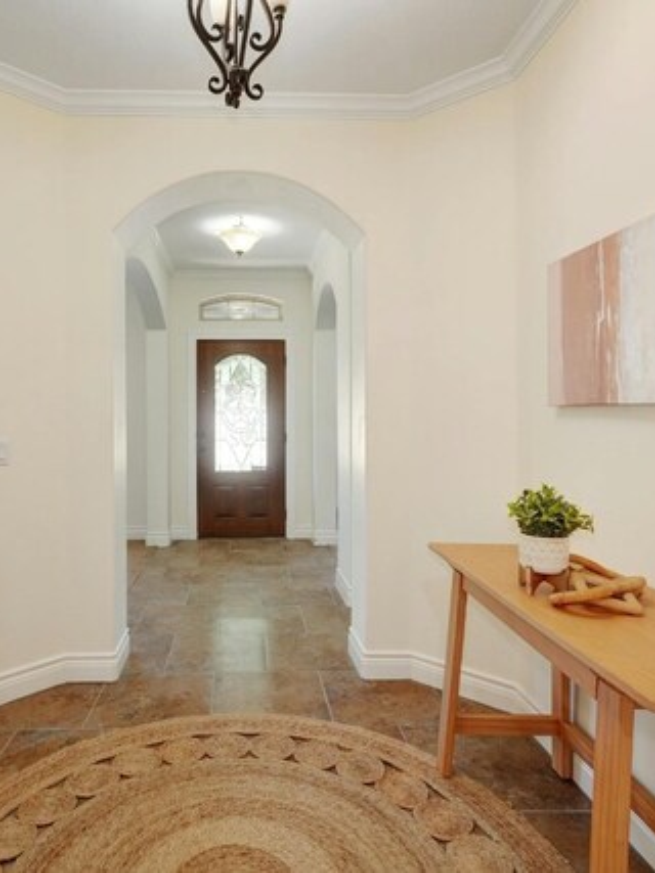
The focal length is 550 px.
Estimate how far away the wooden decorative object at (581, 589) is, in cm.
145.3
